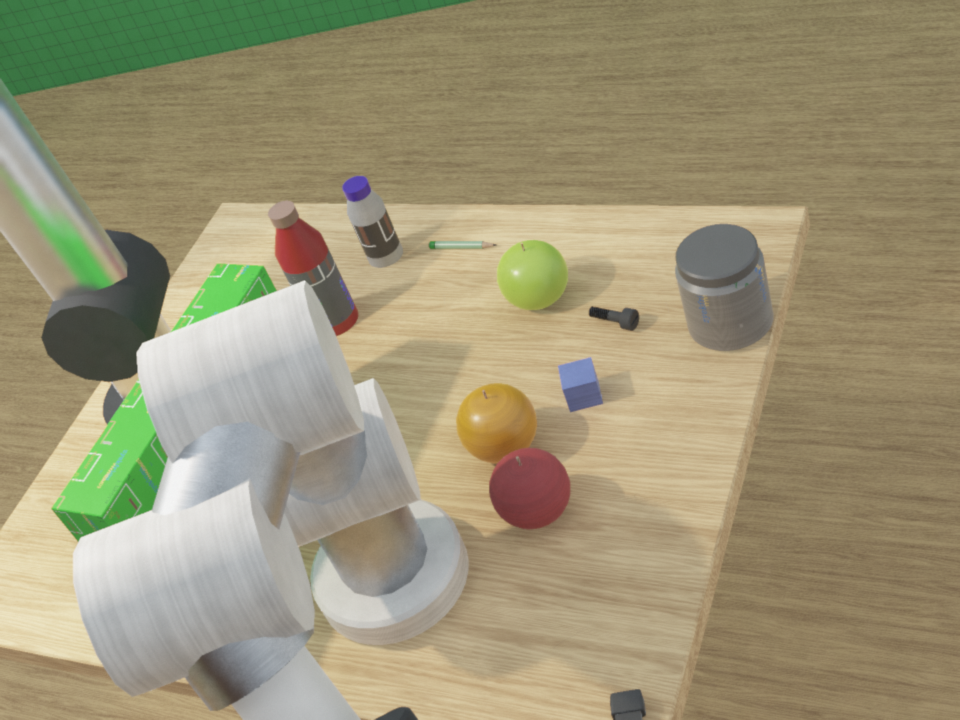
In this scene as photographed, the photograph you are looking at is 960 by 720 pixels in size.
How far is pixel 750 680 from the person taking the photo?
199.5cm

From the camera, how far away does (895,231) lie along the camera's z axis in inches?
101.62

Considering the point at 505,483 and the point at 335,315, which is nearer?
the point at 505,483

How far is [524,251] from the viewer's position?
137.0 cm

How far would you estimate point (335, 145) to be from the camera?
3.36m

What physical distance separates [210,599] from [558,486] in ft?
1.44

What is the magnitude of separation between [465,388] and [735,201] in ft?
5.16

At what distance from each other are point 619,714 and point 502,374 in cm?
42.5

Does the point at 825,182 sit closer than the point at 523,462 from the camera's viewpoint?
No

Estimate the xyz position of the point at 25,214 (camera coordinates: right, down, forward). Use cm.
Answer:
(-42.5, -13.6, 122.2)

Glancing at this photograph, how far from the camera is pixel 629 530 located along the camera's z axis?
46.05 inches

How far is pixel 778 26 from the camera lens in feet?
10.44

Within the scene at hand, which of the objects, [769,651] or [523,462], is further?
[769,651]

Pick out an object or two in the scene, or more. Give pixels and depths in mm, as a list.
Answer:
- pen (459,244): 1509 mm
- bottle (371,223): 1487 mm

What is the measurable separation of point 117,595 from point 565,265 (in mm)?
709

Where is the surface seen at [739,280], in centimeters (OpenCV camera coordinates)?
(24.3, -7.4, 122.3)

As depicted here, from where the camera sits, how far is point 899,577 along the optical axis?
6.715 feet

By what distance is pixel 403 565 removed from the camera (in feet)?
3.73
